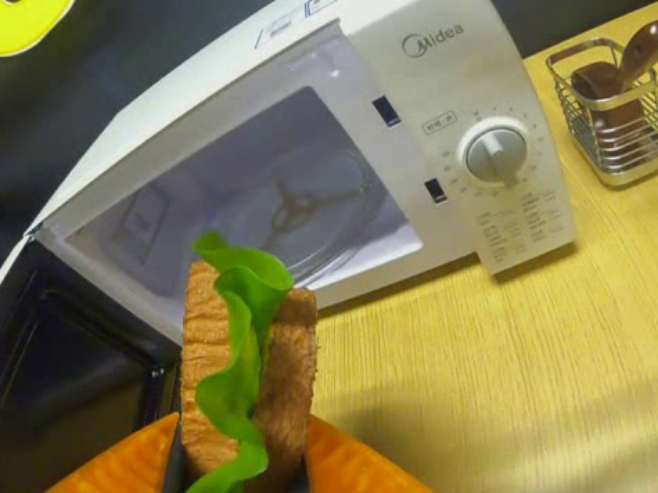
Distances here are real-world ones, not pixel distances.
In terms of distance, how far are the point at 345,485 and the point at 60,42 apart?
0.715m

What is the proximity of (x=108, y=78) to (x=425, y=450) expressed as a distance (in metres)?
0.662

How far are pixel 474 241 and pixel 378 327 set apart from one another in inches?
4.59

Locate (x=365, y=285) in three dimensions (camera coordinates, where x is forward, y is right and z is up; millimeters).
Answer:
(367, 31, -37)

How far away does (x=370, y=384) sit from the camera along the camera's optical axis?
0.329 meters

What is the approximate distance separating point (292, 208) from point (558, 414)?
34.3 cm

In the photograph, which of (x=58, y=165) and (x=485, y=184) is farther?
(x=58, y=165)

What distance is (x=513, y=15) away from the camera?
50.4 centimetres

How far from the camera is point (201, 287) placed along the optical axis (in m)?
0.129

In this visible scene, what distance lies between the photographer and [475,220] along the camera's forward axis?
11.66 inches

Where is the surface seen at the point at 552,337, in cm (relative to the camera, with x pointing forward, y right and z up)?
(27.9, 16.0, -7.1)

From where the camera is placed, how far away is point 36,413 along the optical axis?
230mm

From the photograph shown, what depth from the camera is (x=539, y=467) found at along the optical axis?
0.715 feet

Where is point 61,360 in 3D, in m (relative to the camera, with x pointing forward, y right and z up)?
(0.276, -0.194, -0.100)

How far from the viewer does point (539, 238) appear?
30.5cm

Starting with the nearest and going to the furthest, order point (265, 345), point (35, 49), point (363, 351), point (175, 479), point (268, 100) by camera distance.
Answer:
point (175, 479)
point (265, 345)
point (268, 100)
point (363, 351)
point (35, 49)

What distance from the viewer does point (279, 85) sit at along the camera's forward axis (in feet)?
0.781

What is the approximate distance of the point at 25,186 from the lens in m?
0.658

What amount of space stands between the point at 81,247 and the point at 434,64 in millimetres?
313

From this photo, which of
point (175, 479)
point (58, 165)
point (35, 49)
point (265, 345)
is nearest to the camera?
point (175, 479)

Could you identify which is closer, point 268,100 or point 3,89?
point 268,100

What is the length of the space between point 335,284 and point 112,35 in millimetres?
516

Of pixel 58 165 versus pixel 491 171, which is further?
pixel 58 165
